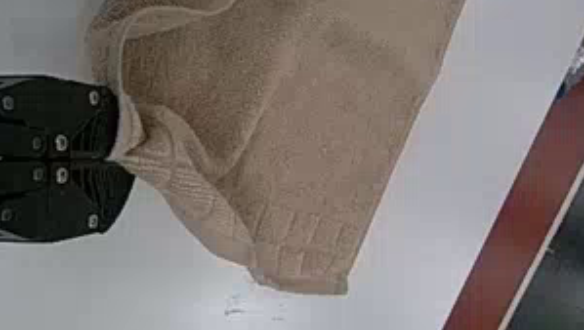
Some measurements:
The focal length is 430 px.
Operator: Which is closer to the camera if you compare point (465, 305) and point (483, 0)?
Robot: point (483, 0)
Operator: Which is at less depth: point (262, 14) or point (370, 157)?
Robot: point (262, 14)
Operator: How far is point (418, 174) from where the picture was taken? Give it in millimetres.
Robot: about 415 millimeters
